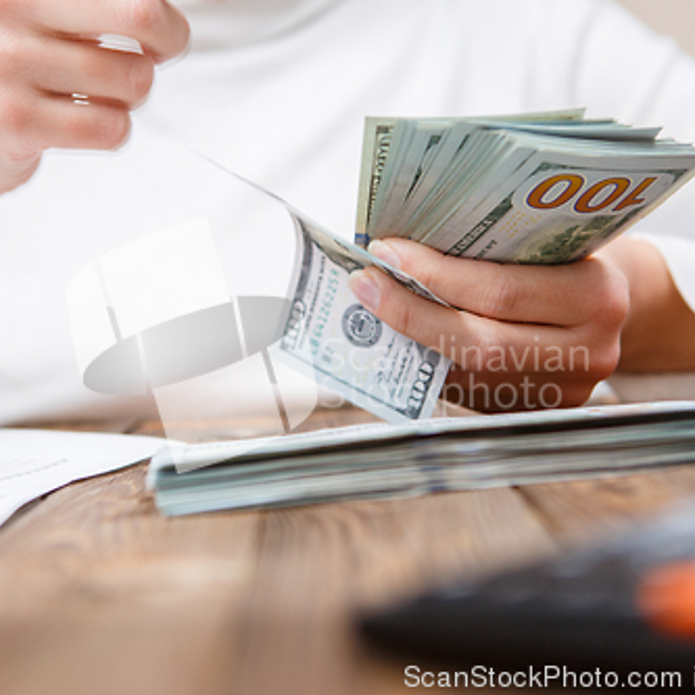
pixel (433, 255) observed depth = 221 mm
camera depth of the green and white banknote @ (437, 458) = 172 mm
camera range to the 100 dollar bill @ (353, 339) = 232 mm
